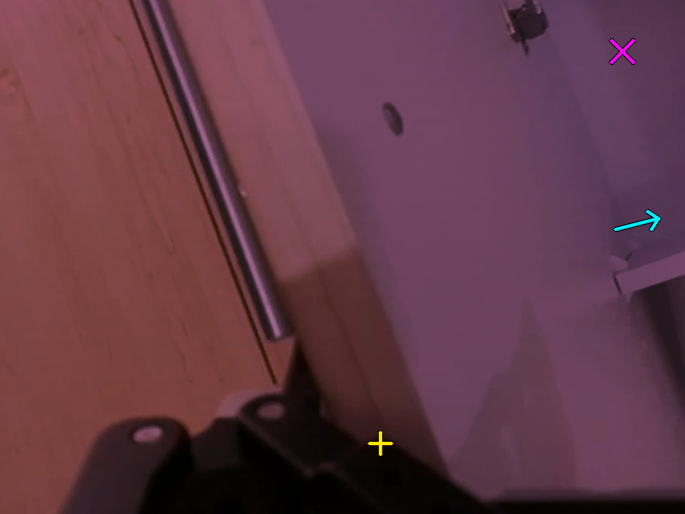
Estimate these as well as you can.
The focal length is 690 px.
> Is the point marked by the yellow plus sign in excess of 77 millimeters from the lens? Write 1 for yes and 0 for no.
1
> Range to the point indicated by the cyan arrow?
683 millimeters
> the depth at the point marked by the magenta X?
686 millimeters
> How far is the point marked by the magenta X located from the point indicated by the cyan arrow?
174 millimeters
